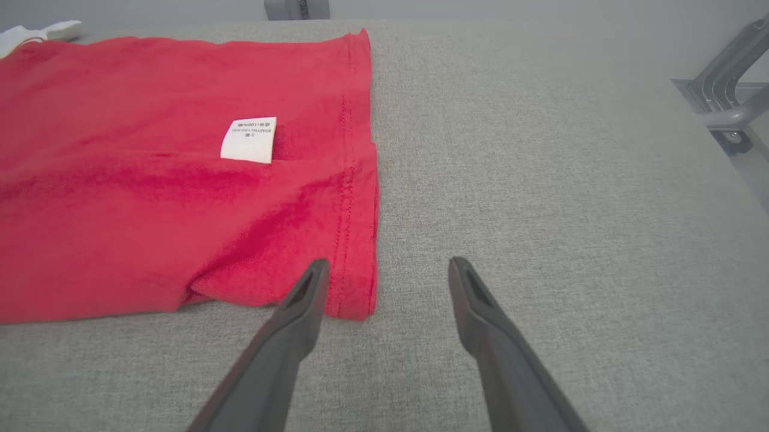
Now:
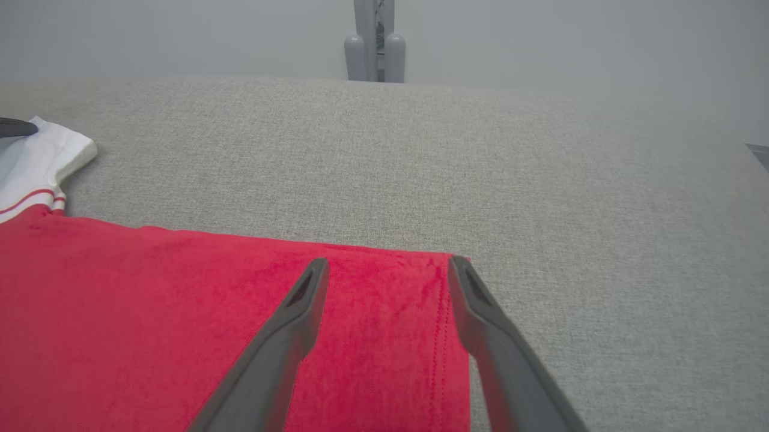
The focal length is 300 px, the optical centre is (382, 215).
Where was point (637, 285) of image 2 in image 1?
[541, 159]
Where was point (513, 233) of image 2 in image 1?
[423, 128]
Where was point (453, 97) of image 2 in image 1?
[366, 23]
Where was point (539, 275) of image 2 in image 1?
[448, 160]
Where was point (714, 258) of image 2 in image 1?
[614, 132]
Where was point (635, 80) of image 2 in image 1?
[559, 19]
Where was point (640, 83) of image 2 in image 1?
[564, 22]
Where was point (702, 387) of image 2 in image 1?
[607, 236]
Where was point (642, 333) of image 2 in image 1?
[547, 197]
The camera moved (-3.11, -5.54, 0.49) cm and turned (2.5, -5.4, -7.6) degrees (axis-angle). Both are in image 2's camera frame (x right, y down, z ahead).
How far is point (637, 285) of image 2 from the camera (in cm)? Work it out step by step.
Match in image 1: (541, 159)
Lens distortion: small
Corrected for the turn = (541, 159) rotated by (-2.5, 5.4, 7.6) degrees = (584, 194)
Shift in y = 194 - 285 = -91 px
Pixels from centre = 194 - 215 = -21 px
Depth = (focal length * move down - pixels from centre * move ahead) / shift = (300 * (-5.54) - (-21) * 0.49) / (-91) = (-1662 - (-10.29)) / (-91) = -1651.71 / (-91) = 18.2 cm
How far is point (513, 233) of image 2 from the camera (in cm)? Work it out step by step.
Match in image 1: (423, 128)
Lens distortion: small
Corrected for the turn = (423, 128) rotated by (-2.5, 5.4, 7.6) degrees = (462, 149)
Shift in y = 149 - 233 = -84 px
Pixels from centre = 149 - 215 = -66 px
Depth = (focal length * move down - pixels from centre * move ahead) / shift = (300 * (-5.54) - (-66) * 0.49) / (-84) = (-1662 - (-32.34)) / (-84) = -1629.66 / (-84) = 19.4 cm
